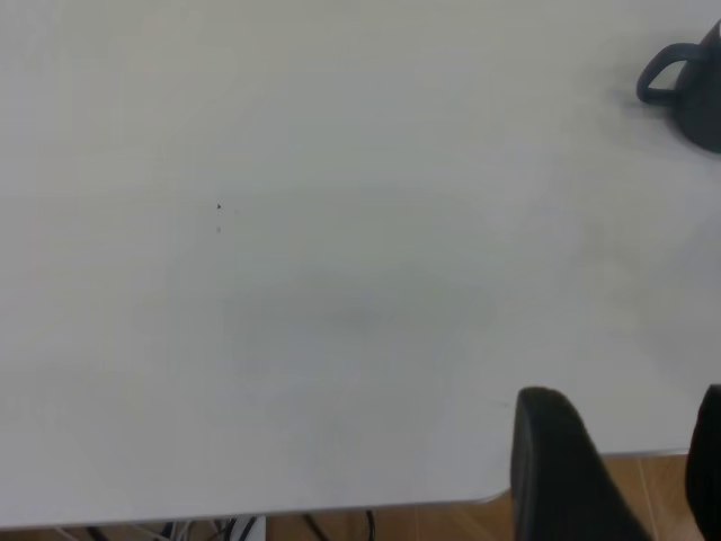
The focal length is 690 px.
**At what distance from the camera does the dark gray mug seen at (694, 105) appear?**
550mm

